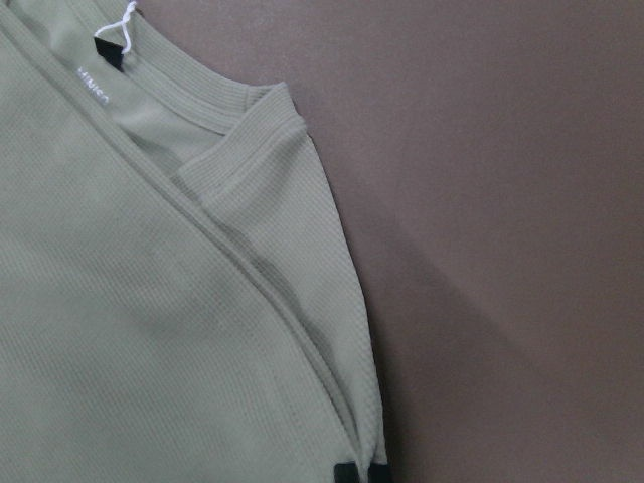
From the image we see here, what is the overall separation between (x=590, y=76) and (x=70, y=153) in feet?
0.79

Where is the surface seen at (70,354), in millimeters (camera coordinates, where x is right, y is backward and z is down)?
(-114, -210, 52)

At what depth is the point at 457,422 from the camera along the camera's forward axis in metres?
0.19

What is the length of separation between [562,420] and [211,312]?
14.8cm

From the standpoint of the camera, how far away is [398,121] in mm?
207

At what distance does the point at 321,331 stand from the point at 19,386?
14.1 centimetres

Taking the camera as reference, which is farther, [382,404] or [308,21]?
[308,21]

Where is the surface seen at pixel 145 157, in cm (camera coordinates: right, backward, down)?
(-8.3, -21.7, -3.9)

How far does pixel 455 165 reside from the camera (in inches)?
7.90

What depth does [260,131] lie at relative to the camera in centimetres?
20.7

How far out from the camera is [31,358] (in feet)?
0.69

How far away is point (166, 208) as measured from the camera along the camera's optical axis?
0.694 feet

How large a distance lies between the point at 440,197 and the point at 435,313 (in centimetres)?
4.9

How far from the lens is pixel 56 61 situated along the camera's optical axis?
0.763 ft

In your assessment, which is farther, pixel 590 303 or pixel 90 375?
pixel 90 375

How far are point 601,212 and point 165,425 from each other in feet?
0.67

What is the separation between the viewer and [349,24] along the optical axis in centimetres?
21.9

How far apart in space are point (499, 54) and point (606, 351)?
0.13m

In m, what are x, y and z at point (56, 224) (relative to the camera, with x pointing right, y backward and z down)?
(-0.126, -0.220, -0.007)

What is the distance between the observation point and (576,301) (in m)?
0.18

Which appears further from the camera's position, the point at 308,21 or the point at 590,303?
the point at 308,21
